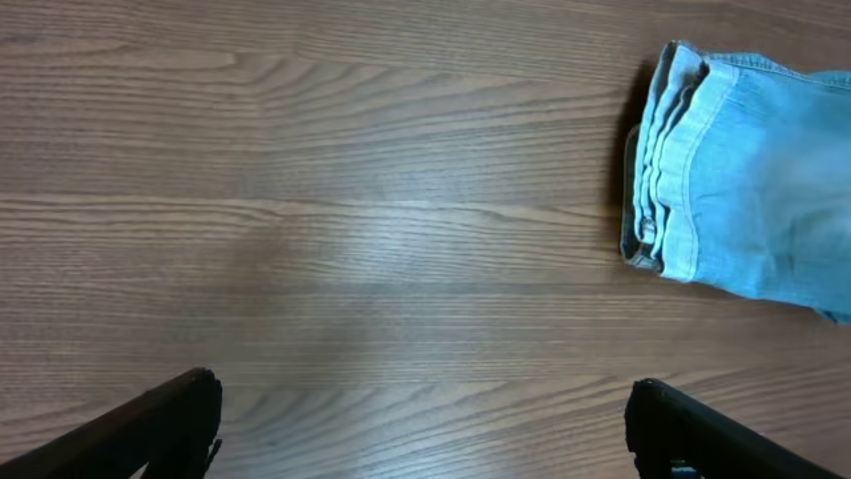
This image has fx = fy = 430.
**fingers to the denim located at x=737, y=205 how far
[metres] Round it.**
0.44 m

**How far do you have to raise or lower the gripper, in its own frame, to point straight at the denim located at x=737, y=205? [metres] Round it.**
down: 0.08 m

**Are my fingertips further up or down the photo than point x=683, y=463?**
up

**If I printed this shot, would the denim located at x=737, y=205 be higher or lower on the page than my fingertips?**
higher

